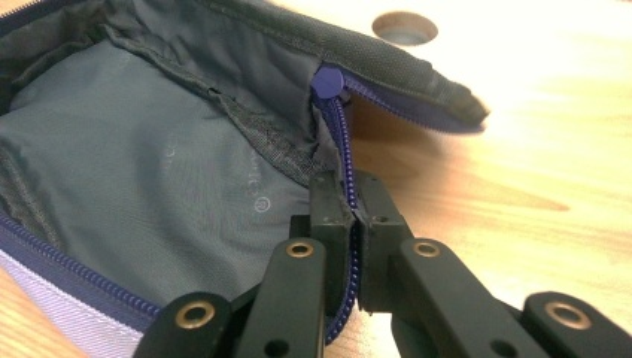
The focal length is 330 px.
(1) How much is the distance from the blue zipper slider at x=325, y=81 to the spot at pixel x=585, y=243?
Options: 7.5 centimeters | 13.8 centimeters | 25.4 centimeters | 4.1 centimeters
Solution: 13.8 centimeters
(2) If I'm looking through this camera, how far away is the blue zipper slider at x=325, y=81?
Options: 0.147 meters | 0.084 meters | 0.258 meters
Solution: 0.147 meters
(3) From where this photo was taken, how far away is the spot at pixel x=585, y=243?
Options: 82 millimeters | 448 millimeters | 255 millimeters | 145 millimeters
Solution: 145 millimeters
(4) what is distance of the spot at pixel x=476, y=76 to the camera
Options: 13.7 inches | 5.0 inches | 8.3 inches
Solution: 8.3 inches
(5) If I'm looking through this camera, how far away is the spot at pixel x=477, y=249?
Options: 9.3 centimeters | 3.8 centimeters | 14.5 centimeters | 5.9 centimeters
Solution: 14.5 centimeters
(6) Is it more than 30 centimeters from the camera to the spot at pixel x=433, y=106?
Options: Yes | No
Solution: No
